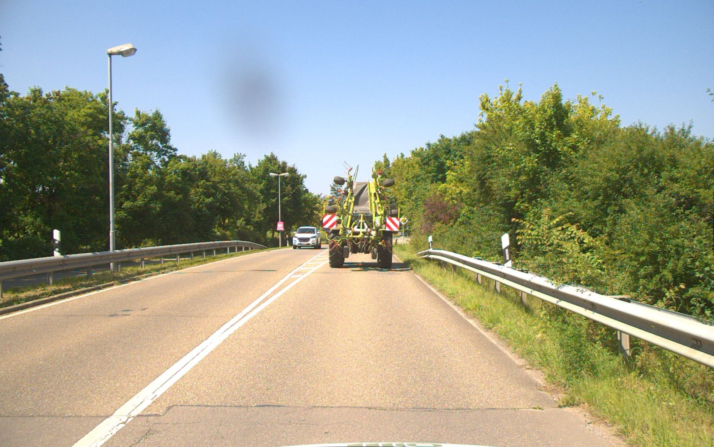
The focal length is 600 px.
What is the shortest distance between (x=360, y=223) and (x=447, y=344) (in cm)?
1326

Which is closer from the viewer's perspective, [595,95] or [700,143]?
[700,143]

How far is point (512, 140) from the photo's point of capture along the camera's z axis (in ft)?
55.5

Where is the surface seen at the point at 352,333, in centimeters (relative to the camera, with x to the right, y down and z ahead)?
(-15, 148, 822)

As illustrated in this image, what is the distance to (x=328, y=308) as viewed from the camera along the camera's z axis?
1058 centimetres

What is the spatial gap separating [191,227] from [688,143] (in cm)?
3983

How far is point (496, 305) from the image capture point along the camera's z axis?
9309 millimetres

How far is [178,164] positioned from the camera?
41.0 metres

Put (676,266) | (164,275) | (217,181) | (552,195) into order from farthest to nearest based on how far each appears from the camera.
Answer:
(217,181), (164,275), (552,195), (676,266)

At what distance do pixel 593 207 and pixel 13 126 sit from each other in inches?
788

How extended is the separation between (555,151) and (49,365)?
11256 millimetres

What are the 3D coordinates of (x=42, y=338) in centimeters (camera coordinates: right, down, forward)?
(-404, 143, 758)

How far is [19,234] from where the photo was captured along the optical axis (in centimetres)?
2502

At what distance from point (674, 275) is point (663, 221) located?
95cm

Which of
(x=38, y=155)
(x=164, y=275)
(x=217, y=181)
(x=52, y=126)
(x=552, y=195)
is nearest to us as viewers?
(x=552, y=195)

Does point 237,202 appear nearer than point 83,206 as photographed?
No

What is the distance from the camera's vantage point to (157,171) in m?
40.3

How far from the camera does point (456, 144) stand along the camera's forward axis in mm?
48976

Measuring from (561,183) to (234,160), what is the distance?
51496mm

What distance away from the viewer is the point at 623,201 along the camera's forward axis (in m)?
9.95

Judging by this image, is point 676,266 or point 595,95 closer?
point 676,266

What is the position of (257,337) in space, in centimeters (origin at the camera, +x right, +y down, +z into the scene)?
(-135, 144, 773)

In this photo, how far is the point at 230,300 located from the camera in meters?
11.7
